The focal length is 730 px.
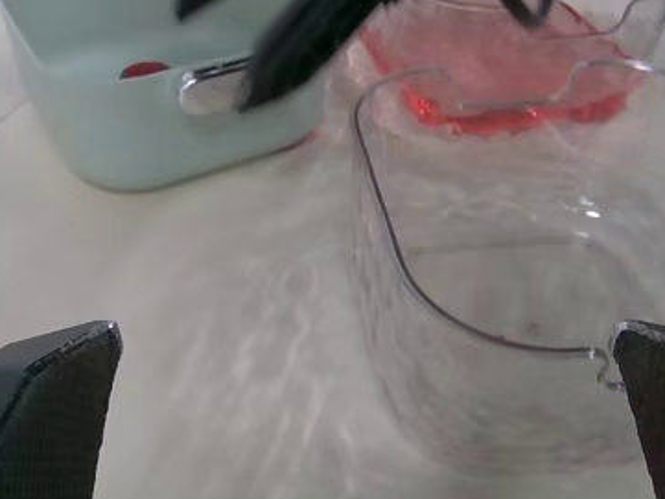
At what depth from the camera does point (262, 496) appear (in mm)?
229

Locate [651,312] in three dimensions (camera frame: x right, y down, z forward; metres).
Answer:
(0.130, 0.026, 0.300)

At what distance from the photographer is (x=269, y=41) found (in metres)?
0.293

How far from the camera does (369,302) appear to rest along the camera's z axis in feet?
0.957

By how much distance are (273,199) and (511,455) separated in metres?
0.158

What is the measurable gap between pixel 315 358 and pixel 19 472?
207 mm

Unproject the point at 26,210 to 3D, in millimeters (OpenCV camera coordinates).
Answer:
(-140, -18, 329)

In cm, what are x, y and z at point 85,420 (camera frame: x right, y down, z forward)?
(-2.9, 2.0, 8.4)

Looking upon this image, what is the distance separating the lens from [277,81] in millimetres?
301

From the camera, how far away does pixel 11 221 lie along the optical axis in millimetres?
323

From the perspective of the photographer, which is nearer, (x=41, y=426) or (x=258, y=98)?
(x=41, y=426)

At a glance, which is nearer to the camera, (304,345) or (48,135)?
(304,345)

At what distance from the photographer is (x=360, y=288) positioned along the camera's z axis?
29.8cm

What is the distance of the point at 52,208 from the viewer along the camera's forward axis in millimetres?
330

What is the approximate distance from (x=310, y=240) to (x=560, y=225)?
0.116m

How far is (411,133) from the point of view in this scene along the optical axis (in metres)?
0.380

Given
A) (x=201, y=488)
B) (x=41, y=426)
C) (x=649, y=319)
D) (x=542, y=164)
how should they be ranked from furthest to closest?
(x=542, y=164)
(x=649, y=319)
(x=201, y=488)
(x=41, y=426)

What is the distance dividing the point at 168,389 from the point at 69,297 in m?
0.064

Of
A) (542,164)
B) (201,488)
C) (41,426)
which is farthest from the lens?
(542,164)

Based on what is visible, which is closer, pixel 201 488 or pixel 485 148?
pixel 201 488

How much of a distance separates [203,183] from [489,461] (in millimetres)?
185

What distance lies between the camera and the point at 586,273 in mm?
316
